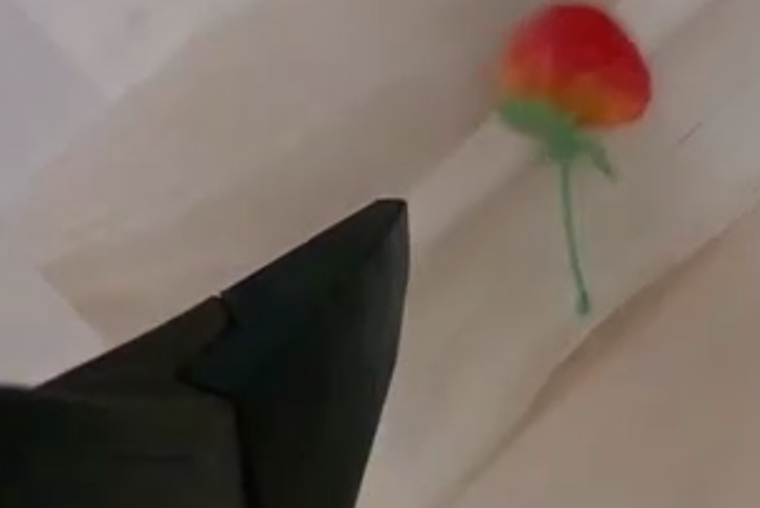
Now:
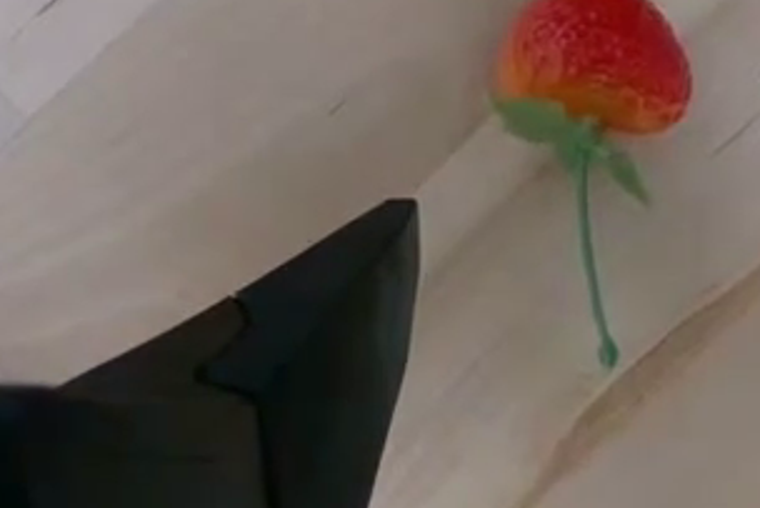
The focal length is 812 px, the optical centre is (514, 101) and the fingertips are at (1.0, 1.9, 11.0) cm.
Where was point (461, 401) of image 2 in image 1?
[457, 351]
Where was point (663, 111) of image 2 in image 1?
[634, 109]
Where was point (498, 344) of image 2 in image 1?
[491, 301]
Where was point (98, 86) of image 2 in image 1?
[170, 87]
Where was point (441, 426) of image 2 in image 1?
[440, 372]
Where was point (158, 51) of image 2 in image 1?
[220, 61]
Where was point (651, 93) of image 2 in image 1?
[623, 95]
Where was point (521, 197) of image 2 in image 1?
[513, 180]
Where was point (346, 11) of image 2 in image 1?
[373, 31]
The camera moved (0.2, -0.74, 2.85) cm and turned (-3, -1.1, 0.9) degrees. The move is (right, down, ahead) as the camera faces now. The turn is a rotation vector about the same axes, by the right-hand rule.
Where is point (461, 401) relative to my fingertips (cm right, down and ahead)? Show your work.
In image 1: (457, 351)
Lens distortion: small
Without the rotation = (457, 351) rotated by (3, 1.1, -0.9) degrees = (477, 306)
Parallax in y = 306 - 401 = -95 px
Pixels from centre = 306 - 101 = 205 px
Depth = (focal length · move down - pixels from centre · move ahead) / parallax = (812 · (-0.74) - 205 · 2.85) / (-95) = (-600.88 - 584.25) / (-95) = -1185.13 / (-95) = 12.5 cm
Right of the camera = (x - centre x) · depth / focal length = (461 - 514) · 12.5 / 812 = -0.8 cm
Down from the camera = (y - centre y) · depth / focal length = (401 - 101) · 12.5 / 812 = 4.6 cm
Offset = (right, down, depth) - fingertips = (-0.8, 4.6, 12.5) - (1.0, 1.9, 11.0) = (-1.8, 2.7, 1.5) cm
Between the fingers? no
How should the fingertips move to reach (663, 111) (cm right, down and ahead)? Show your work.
In image 1: (634, 109)
Lens distortion: small
Without the rotation = (634, 109) rotated by (3, 1.1, -0.9) degrees = (650, 64)
Parallax in y = 64 - 111 = -47 px
Pixels from centre = 64 - 101 = -37 px
Depth = (focal length · move down - pixels from centre · move ahead) / parallax = (812 · (-0.74) - (-37) · 2.85) / (-47) = (-600.88 - (-105.45)) / (-47) = -495.43 / (-47) = 10.5 cm
Right of the camera = (x - centre x) · depth / focal length = (663 - 514) · 10.5 / 812 = 1.9 cm
Down from the camera = (y - centre y) · depth / focal length = (111 - 101) · 10.5 / 812 = 0.1 cm
Offset = (right, down, depth) - fingertips = (1.9, 0.1, 10.5) - (1.0, 1.9, 11.0) = (0.9, -1.8, -0.5) cm
Between the fingers? maybe
